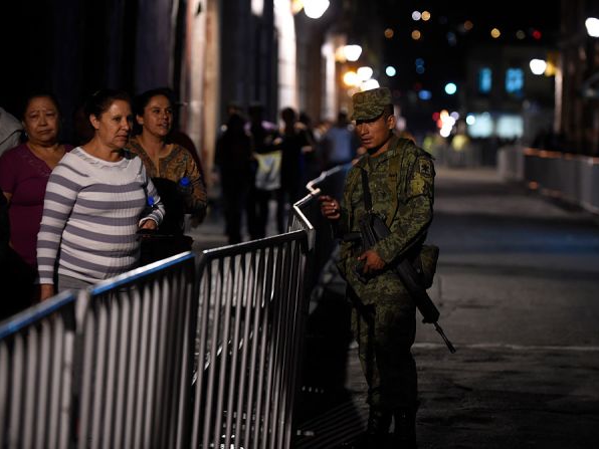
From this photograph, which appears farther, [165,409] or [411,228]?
[411,228]

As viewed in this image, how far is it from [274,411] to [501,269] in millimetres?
15579

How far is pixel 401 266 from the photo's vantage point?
11.3m

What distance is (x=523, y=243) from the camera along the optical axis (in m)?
31.8

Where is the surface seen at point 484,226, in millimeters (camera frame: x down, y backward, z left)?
(34, -37530, -3149)

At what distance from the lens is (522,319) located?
1921 centimetres

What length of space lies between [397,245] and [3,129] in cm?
347

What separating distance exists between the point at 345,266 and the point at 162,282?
4271 millimetres

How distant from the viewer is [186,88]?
36.1 m

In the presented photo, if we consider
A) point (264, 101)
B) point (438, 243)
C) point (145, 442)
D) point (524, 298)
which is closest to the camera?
point (145, 442)

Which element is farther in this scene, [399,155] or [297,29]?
[297,29]

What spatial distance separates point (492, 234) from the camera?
114 ft

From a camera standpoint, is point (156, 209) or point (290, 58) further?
point (290, 58)

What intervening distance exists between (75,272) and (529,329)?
8.21 m

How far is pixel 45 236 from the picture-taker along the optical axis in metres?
10.5

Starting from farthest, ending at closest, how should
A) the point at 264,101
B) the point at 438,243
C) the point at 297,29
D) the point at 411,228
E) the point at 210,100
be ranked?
the point at 297,29 → the point at 264,101 → the point at 210,100 → the point at 438,243 → the point at 411,228

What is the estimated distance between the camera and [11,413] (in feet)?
18.3

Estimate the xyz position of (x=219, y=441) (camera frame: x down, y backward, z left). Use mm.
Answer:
(902, -9184, 332)

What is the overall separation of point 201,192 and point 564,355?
3717mm

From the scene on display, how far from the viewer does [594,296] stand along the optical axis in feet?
70.9

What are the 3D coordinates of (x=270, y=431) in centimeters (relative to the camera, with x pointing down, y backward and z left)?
(98, -1049, 14)

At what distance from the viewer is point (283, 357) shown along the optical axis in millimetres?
10814

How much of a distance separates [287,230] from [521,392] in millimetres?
1835
